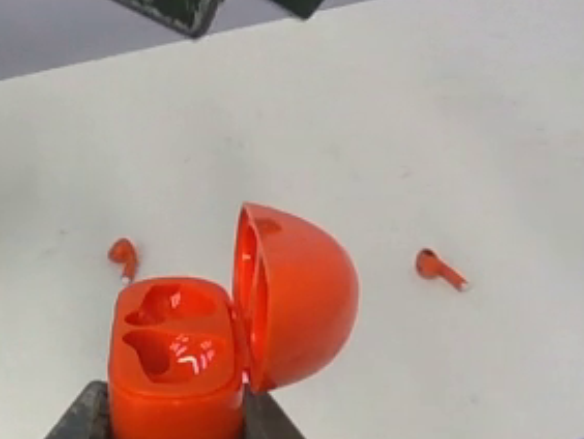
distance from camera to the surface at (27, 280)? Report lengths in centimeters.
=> 48 cm
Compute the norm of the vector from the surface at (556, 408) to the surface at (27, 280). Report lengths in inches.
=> 12 in
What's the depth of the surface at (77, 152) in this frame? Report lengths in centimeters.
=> 58 cm
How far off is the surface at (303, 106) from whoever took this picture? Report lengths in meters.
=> 0.61 m
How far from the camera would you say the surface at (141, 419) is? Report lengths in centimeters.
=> 11 cm
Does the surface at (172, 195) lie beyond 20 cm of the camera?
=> yep
